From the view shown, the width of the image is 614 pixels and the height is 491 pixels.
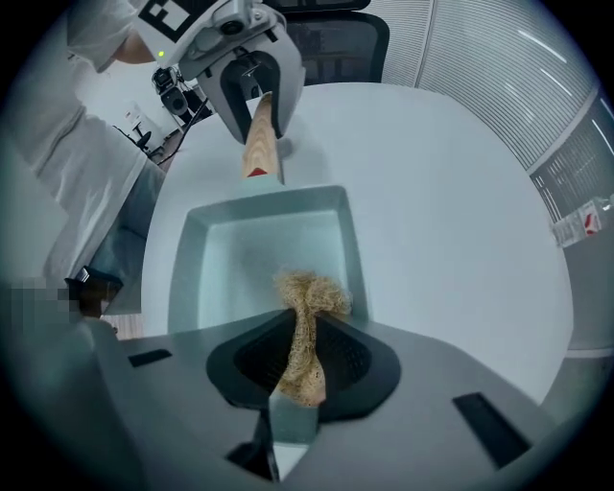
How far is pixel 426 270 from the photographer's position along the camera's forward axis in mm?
110

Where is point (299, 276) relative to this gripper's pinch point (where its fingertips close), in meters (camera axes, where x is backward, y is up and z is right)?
(-0.008, 0.026, -0.001)

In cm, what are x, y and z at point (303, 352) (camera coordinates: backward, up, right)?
(-9.1, -8.0, -0.5)

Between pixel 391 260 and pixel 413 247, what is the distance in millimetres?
26

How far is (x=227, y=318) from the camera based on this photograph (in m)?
0.12

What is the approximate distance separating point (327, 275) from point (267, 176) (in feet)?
0.34

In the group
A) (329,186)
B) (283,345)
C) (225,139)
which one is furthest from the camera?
(225,139)

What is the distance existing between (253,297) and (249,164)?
0.12m

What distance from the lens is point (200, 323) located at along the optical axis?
116mm

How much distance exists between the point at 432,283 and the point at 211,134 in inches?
16.78

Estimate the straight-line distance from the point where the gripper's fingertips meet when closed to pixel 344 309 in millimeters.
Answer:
35

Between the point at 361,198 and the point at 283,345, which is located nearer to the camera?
the point at 283,345

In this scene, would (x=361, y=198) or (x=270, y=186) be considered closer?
(x=270, y=186)

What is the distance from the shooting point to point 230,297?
12.3 centimetres

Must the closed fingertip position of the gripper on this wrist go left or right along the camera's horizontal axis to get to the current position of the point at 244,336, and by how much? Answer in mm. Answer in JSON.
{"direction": "left", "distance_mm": 26}

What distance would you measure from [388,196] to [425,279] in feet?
0.30

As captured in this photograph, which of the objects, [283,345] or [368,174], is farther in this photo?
[368,174]

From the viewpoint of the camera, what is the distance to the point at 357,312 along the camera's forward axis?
11.3 cm

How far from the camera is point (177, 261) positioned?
111 millimetres

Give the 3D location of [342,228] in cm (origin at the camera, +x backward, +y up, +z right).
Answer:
(-13.2, 1.3, 3.0)

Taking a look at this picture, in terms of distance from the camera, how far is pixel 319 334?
9.2 centimetres

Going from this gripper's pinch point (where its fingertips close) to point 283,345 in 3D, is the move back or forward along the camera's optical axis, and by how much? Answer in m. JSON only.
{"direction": "back", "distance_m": 0.022}

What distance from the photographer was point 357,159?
6.43 inches

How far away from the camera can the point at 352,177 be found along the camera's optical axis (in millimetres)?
154

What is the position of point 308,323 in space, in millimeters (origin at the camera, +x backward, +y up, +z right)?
(-100, -61, -1)

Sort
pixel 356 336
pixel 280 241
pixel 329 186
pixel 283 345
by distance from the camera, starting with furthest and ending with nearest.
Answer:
pixel 280 241
pixel 329 186
pixel 283 345
pixel 356 336

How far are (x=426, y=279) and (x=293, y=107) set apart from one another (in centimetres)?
20.8
